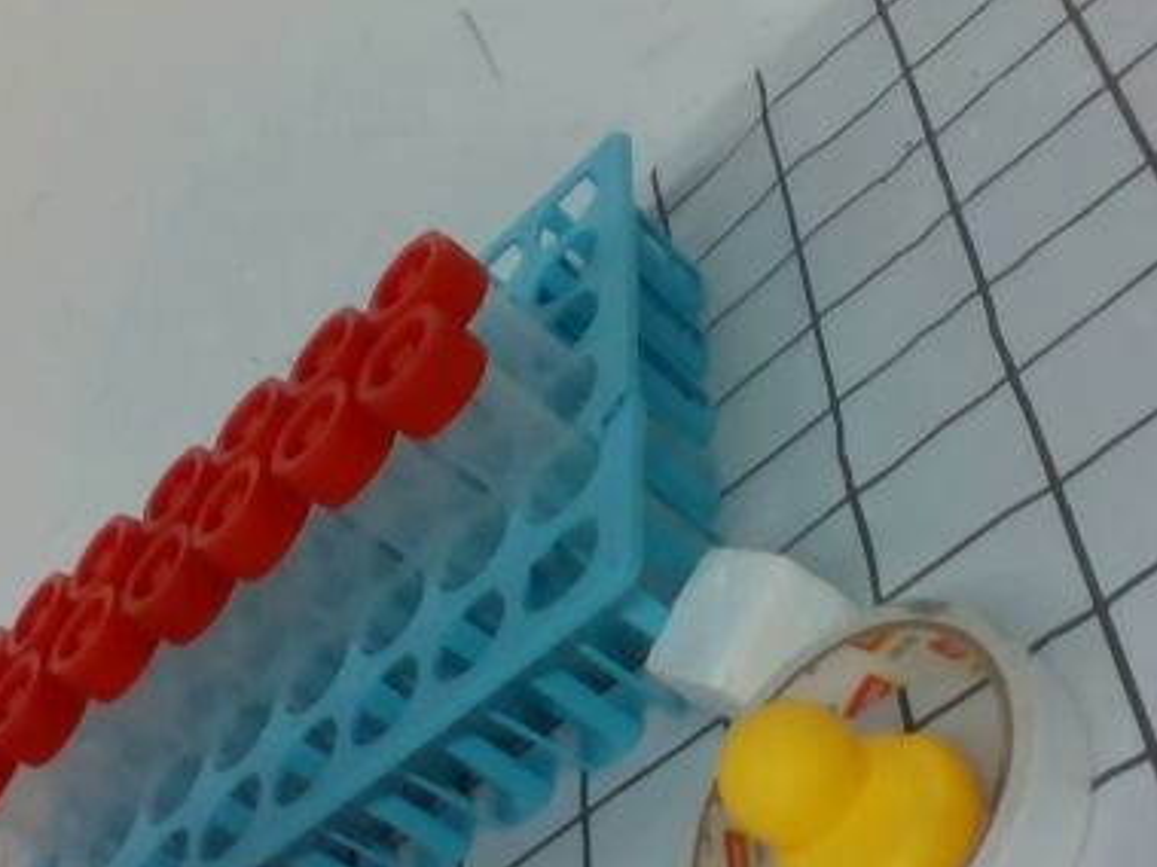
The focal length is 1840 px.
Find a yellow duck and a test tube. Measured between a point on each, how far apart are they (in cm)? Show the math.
Yellow duck: pixel (868, 819), depth ≈ 32.5 cm
Test tube: pixel (435, 270), depth ≈ 41.5 cm
Offset across the image ≈ 13.9 cm
Depth offset = 41.5 − 32.5 = 9.0 cm
Total distance = √(offset across the image² + depth offset²) = √(13.9² + 9.0²) = 16.6 cm
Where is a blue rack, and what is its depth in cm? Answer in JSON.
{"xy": [441, 734], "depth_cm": 40.6}
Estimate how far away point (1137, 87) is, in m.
0.420
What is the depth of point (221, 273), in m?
0.603
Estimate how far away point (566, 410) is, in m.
0.432
